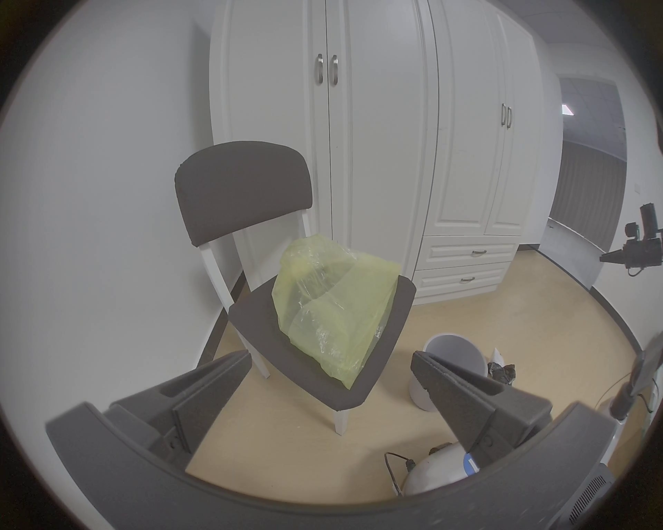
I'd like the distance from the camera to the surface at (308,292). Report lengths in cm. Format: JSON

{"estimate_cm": 30.3}

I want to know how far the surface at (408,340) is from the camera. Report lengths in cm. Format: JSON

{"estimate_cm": 79.0}

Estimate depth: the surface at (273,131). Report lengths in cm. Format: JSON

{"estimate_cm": 47.7}

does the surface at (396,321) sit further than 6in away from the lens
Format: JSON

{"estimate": true}

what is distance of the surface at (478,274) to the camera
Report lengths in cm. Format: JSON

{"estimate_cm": 89.5}

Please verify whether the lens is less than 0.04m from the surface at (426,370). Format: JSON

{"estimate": false}

